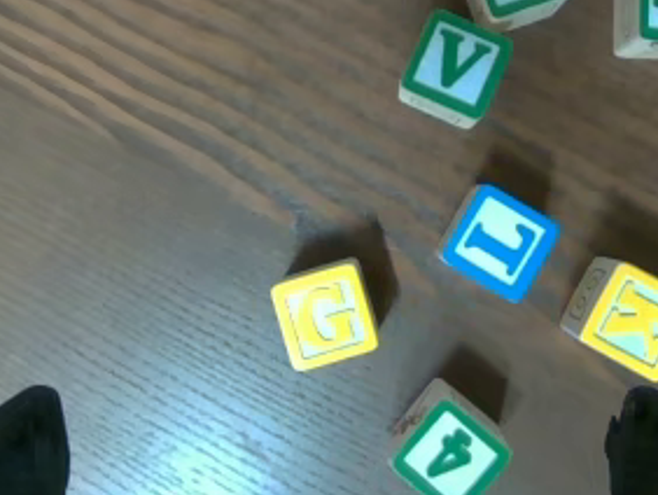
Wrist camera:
To grasp the yellow block at pixel (323, 311), the gripper must open about 0.031 metres.
The camera is separated from the yellow block at pixel (323, 311) by 0.255 metres.
